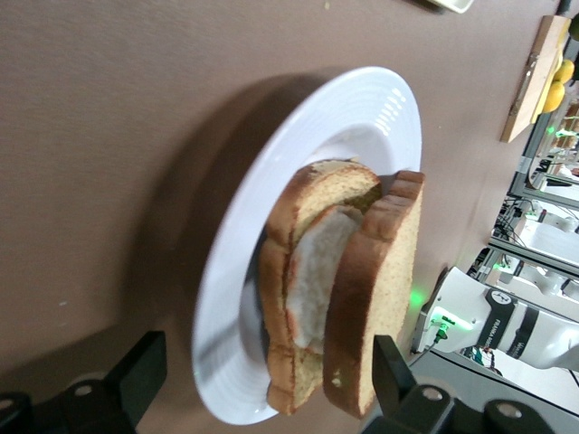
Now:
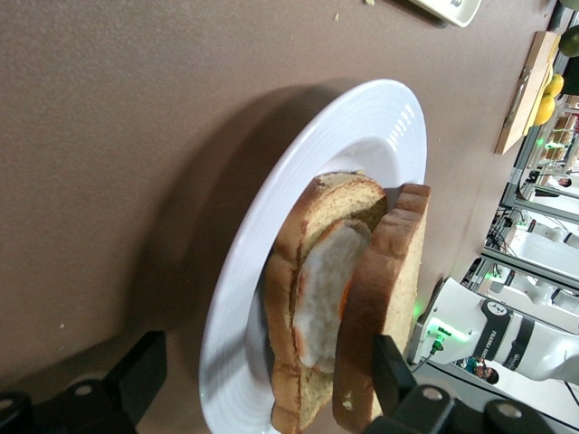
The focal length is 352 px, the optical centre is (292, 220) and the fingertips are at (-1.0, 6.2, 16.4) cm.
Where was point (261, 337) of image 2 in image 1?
[258, 319]
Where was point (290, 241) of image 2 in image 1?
[283, 226]
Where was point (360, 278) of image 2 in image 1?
[347, 260]
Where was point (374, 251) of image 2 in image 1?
[362, 235]
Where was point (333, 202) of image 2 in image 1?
[325, 188]
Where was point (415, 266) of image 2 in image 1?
[408, 251]
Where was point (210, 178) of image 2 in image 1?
[202, 164]
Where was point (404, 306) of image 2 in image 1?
[395, 290]
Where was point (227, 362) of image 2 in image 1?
[221, 341]
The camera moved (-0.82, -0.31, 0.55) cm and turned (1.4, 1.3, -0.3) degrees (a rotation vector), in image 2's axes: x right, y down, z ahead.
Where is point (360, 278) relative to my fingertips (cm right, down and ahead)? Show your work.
Match in image 1: (347, 260)
Lens distortion: small
With the camera's turn undone = (347, 260) rotated by (-1.4, -1.3, 0.3) degrees = (339, 269)
Shift in x = 339 - 360 = -21 px
Pixels from centre = 339 - 292 = 47 px
Depth = (focal length * move right - pixels from centre * move ahead) / shift = (352 * (-0.82) - 47 * 0.55) / (-21) = (-288.64 - 25.85) / (-21) = -314.49 / (-21) = 15.0 cm
Right of the camera = (x - centre x) * depth / focal length = (360 - 292) * 15.0 / 352 = 2.9 cm
Down from the camera = (y - centre y) * depth / focal length = (278 - 220) * 15.0 / 352 = 2.5 cm
From the fingertips = (right, down, depth) - fingertips = (2.9, 2.5, 15.0) - (-1.0, 6.2, 16.4) = (3.9, -3.7, -1.4) cm
Between the fingers? no
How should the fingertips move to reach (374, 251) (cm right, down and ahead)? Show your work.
Match in image 1: (362, 235)
Lens distortion: small
With the camera's turn undone = (362, 235) rotated by (-1.4, -1.3, 0.3) degrees = (354, 244)
Shift in x = 354 - 374 = -20 px
Pixels from centre = 354 - 292 = 62 px
Depth = (focal length * move right - pixels from centre * move ahead) / shift = (352 * (-0.82) - 62 * 0.55) / (-20) = (-288.64 - 34.1) / (-20) = -322.74 / (-20) = 16.1 cm
Right of the camera = (x - centre x) * depth / focal length = (374 - 292) * 16.1 / 352 = 3.8 cm
Down from the camera = (y - centre y) * depth / focal length = (251 - 220) * 16.1 / 352 = 1.4 cm
From the fingertips = (right, down, depth) - fingertips = (3.8, 1.4, 16.1) - (-1.0, 6.2, 16.4) = (4.8, -4.8, -0.3) cm
Between the fingers? no
